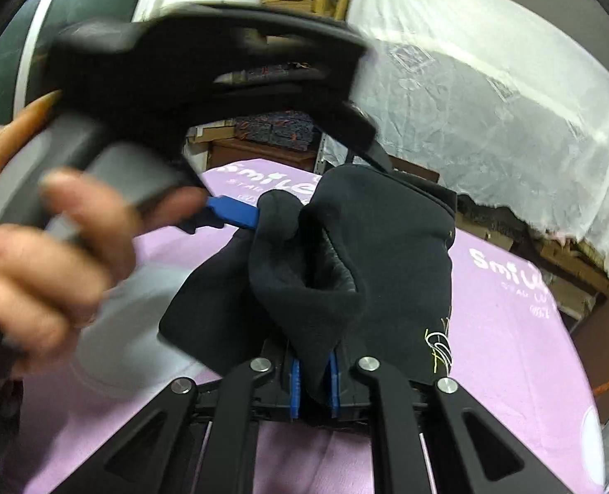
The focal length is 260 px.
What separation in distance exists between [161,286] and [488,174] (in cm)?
118.2

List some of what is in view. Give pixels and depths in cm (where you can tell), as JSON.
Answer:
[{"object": "purple table cover", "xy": [514, 337], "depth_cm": 26.7}, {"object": "white lace cloth", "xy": [501, 118]}, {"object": "bunched black garment", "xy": [381, 247]}]

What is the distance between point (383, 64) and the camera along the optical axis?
82.7 centimetres

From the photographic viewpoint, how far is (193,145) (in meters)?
1.251

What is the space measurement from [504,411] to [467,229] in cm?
107.1

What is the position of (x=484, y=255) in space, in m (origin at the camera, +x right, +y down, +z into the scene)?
(0.412, 0.016, 0.481)

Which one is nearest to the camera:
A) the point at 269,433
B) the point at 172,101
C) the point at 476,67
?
the point at 172,101

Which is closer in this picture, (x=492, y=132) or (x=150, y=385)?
(x=150, y=385)

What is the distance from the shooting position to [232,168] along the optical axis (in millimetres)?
603

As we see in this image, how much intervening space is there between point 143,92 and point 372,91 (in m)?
1.080

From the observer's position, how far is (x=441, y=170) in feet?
3.081

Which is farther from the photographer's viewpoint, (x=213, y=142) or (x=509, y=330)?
(x=213, y=142)

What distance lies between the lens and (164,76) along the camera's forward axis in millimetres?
67

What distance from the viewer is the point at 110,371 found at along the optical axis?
0.460ft

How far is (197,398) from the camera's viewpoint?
0.065 m

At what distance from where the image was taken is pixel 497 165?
2.708ft

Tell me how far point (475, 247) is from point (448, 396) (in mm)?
573

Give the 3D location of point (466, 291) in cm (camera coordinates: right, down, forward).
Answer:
(26.2, 7.1, 35.1)
